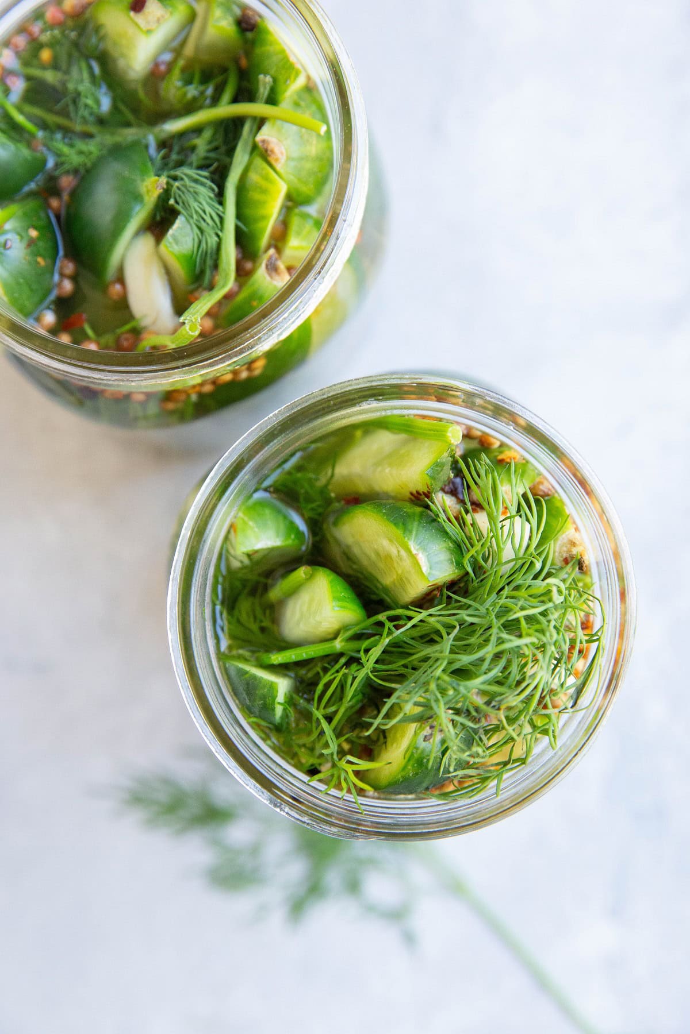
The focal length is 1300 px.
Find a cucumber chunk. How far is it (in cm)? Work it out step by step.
Position in the image: (112, 208)
Opposite edges: (89, 269), (137, 142)
Size in the image = √((137 − 89)² + (269 − 142)²) = 136 px
Actual size ≈ 2.5 cm
Depth = focal length × actual size ÷ size in the image = 1300 × 2.5 ÷ 136 = 23.9 cm
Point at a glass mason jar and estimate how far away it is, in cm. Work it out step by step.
Position in the image: (200, 609)
Opposite edges: (255, 791), (524, 411)
Size in the image = √((524 − 255)² + (791 − 411)²) = 466 px
Actual size ≈ 8.5 cm
Depth = focal length × actual size ÷ size in the image = 1300 × 8.5 ÷ 466 = 23.7 cm
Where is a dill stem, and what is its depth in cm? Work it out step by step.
Position in the image: (177, 124)
Opposite edges: (15, 118), (323, 124)
Size in the image = √((323 − 15)² + (124 − 118)²) = 308 px
Actual size ≈ 5.7 cm
Depth = focal length × actual size ÷ size in the image = 1300 × 5.7 ÷ 308 = 24.1 cm
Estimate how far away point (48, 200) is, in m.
0.246
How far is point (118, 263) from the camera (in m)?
0.242
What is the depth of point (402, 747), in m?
0.230
